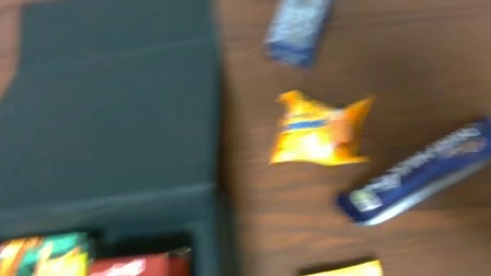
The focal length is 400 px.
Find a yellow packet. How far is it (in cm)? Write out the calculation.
Location: (320, 128)
Edge pixels: (281, 126), (359, 134)
Size in the image = sqrt((359 - 281)^2 + (134 - 126)^2) = 78 px
Actual size: about 6.4 cm
Depth = focal length * actual size / size in the image = 400 * 6.4 / 78 = 32.8 cm
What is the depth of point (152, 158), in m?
0.279
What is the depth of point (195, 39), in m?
0.374
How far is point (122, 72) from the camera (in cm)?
35.4
